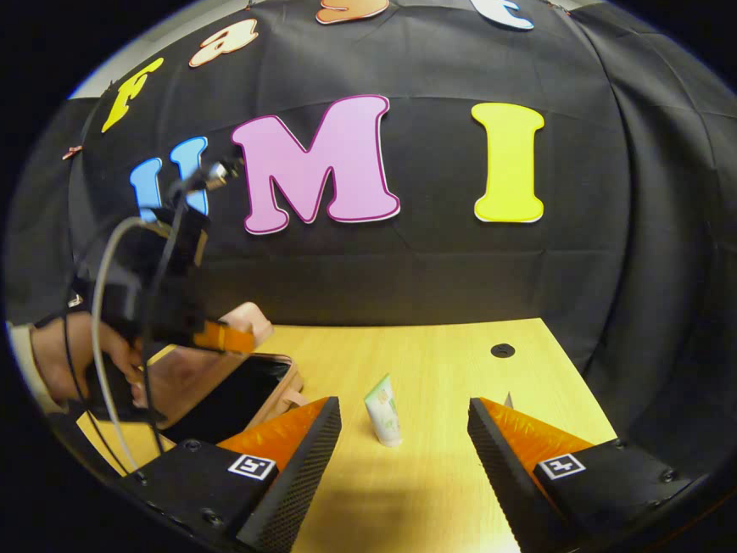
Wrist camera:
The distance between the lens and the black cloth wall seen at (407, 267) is 0.626 m.
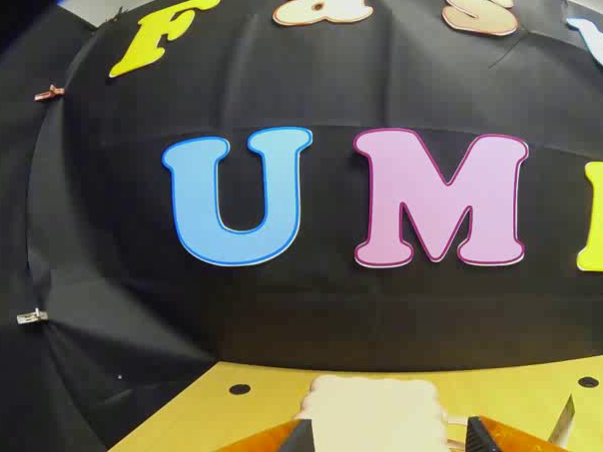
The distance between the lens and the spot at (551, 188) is 0.526 m.
